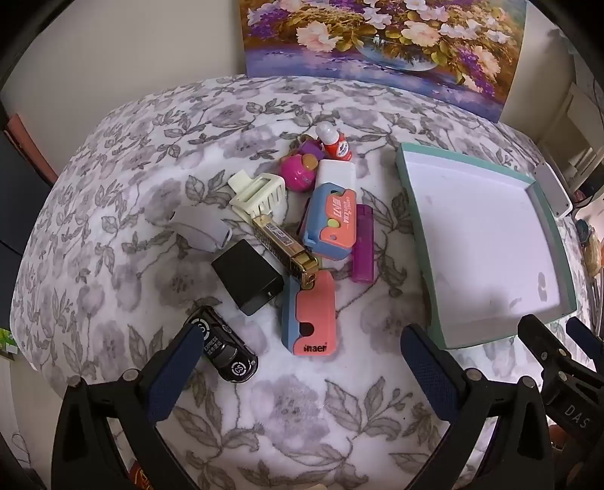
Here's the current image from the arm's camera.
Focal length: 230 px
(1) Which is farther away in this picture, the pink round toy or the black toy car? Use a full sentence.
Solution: Of the two, the pink round toy and the black toy car, the farther is the pink round toy.
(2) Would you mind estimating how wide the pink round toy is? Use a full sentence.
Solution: From the image, the width of the pink round toy is estimated at 3.7 cm.
